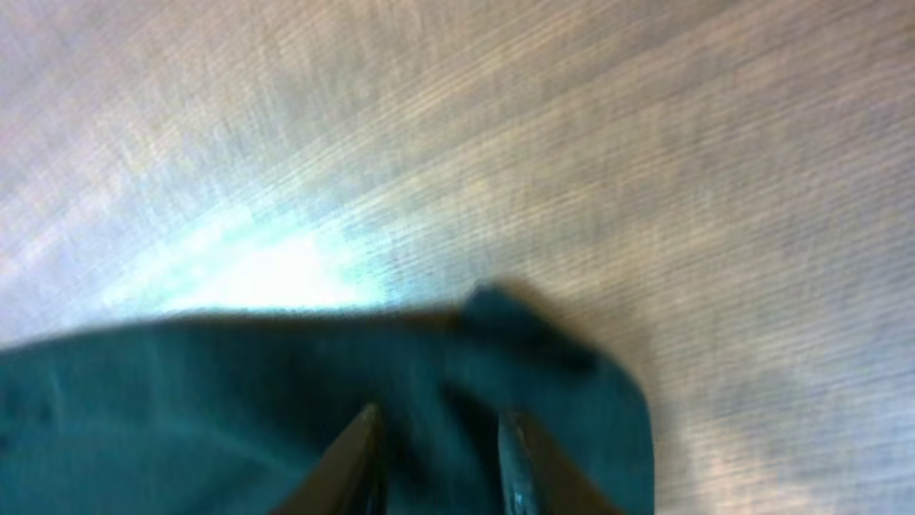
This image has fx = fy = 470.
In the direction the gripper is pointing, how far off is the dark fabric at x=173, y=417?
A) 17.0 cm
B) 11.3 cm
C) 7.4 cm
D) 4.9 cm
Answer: C)
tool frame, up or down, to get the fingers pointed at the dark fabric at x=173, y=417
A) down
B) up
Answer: A)
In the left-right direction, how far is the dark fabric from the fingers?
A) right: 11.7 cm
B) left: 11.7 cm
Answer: B)
